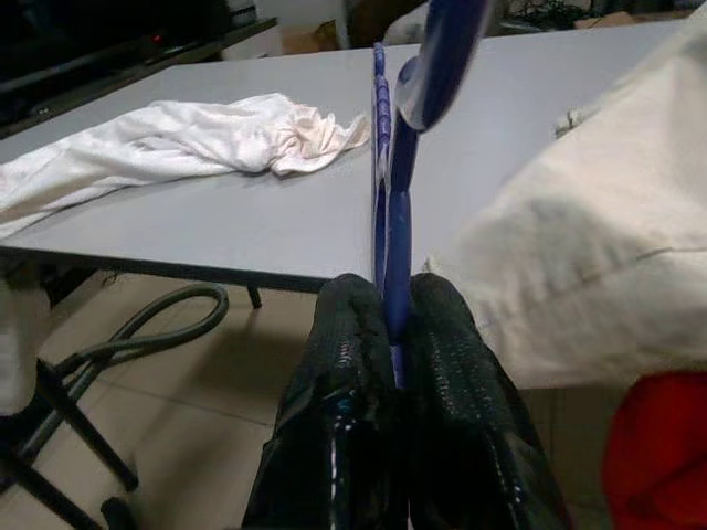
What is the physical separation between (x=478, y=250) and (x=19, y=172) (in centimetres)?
54.1

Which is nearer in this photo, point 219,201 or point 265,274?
point 265,274

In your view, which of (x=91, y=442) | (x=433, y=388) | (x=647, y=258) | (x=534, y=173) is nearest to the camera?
(x=433, y=388)

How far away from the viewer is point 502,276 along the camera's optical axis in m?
0.205

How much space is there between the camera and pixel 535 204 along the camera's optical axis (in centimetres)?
20.2

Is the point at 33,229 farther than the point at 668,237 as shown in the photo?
Yes

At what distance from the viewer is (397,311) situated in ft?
0.267

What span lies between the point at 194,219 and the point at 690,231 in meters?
0.354

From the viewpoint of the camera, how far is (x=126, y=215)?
42.6cm

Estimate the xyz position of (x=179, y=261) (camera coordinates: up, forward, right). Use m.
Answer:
(0.003, 0.352, -0.133)

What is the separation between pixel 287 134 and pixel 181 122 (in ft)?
0.583

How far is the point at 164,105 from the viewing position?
584 mm

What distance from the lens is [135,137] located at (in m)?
0.553

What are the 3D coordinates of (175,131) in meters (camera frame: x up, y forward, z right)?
(0.158, 0.526, -0.204)

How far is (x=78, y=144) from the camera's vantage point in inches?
19.33

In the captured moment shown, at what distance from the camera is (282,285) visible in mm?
312

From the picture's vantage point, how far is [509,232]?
0.677 ft

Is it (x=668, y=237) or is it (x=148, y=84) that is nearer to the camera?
(x=668, y=237)

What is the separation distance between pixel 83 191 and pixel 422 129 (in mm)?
470

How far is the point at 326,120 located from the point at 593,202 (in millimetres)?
344

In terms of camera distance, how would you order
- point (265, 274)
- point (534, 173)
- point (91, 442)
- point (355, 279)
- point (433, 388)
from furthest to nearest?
point (91, 442)
point (265, 274)
point (534, 173)
point (355, 279)
point (433, 388)

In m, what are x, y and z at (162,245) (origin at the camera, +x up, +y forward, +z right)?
(0.017, 0.375, -0.155)

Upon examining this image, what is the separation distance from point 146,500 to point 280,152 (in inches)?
34.47
